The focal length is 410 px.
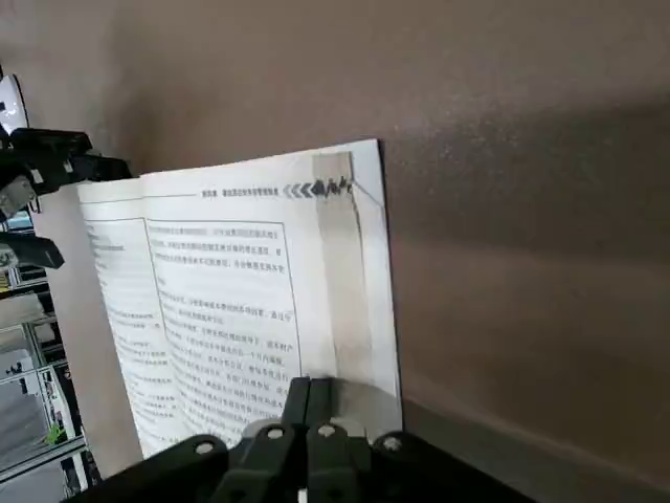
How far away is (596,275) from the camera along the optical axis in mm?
84

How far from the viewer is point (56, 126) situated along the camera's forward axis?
0.540 meters

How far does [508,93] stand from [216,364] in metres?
0.176

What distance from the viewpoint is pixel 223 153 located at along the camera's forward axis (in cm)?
19.5

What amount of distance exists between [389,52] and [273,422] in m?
0.108

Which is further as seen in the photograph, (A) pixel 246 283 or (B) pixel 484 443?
(A) pixel 246 283

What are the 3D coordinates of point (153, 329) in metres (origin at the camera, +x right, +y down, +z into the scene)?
(-0.114, 0.048, 0.251)

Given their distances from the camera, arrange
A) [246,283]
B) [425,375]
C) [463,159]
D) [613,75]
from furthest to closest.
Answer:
[246,283]
[425,375]
[463,159]
[613,75]

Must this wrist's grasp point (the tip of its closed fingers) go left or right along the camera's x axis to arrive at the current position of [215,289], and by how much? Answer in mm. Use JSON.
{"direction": "left", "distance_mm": 49}

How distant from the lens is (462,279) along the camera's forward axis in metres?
0.108

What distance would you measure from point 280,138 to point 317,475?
0.118 m

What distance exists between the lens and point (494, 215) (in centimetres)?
9.8

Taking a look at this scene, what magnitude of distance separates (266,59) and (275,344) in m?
0.114

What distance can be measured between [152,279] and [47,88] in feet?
1.524

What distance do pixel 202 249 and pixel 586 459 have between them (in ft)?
0.538

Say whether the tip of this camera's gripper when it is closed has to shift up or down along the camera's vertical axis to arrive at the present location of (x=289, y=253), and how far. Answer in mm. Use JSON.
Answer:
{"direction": "up", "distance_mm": 55}

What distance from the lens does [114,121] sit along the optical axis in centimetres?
32.5

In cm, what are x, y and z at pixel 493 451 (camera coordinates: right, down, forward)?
(4.4, 5.5, 11.2)

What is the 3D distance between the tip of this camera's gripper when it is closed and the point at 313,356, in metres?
0.015

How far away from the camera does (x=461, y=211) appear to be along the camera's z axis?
0.343ft

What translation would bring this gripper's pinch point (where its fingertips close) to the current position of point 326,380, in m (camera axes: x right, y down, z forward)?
(0.005, -0.009, -0.012)

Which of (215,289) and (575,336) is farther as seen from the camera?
(215,289)

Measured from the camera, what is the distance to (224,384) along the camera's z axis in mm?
202

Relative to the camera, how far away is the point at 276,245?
0.518ft

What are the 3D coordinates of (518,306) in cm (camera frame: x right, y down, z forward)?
(4.4, 1.3, 9.8)

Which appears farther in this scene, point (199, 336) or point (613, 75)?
point (199, 336)

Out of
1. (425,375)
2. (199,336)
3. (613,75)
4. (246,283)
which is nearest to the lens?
(613,75)
